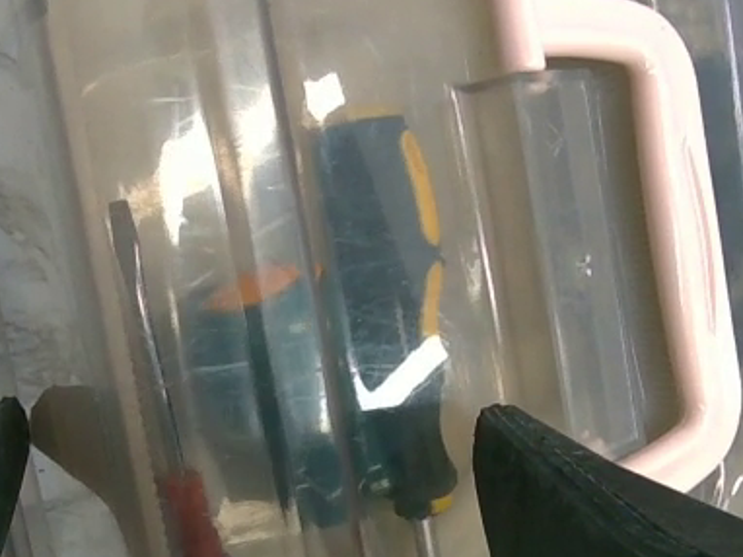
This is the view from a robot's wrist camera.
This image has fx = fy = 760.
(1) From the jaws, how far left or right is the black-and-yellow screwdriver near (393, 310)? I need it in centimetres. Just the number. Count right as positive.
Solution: 2.8
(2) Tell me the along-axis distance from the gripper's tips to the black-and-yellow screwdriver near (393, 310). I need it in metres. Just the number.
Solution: 0.020
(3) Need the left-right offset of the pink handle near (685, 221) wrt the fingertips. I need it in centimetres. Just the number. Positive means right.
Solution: 10.1
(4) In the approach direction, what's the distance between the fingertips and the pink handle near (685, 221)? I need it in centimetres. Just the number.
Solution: 5.3
